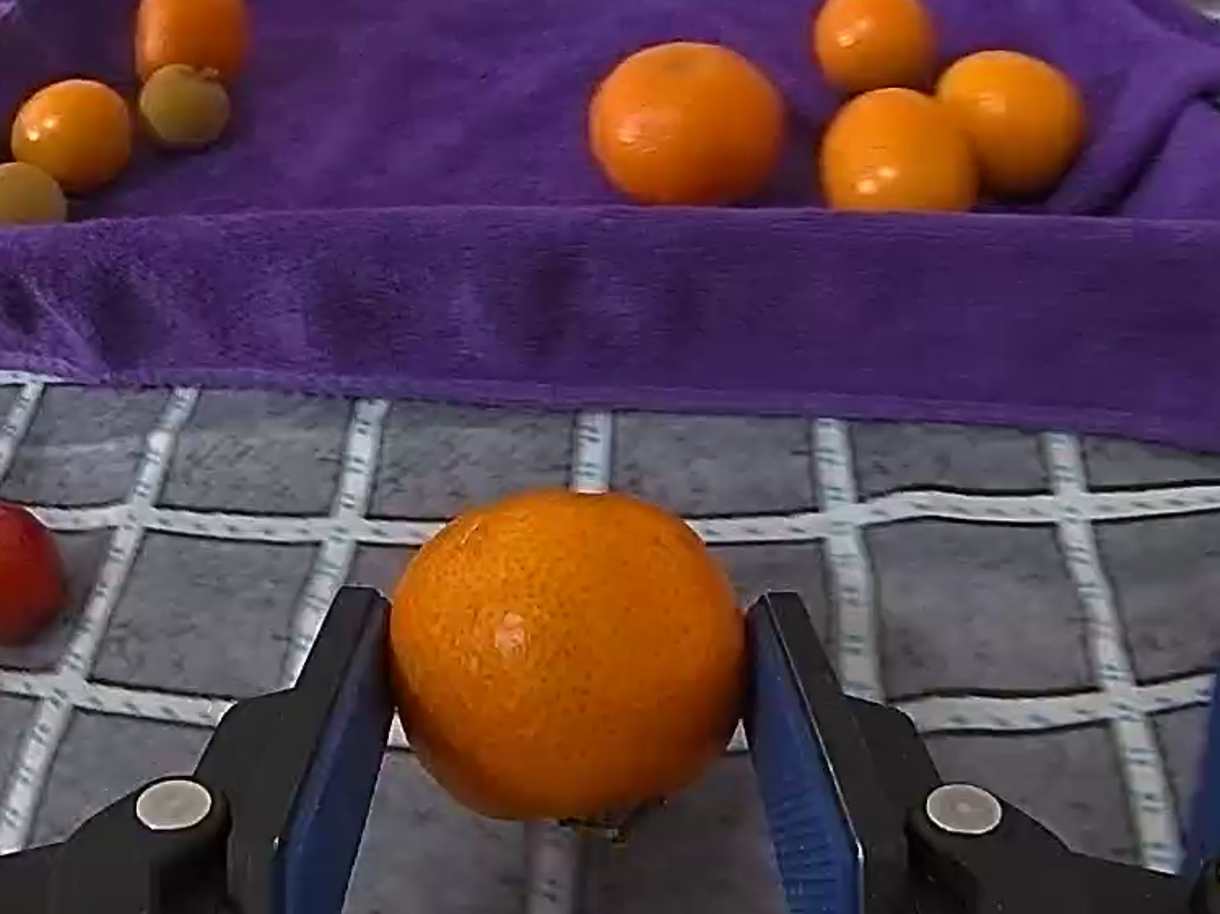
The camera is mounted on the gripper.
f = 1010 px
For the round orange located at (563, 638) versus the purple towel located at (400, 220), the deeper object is the purple towel.
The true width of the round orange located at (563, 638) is 4 cm.
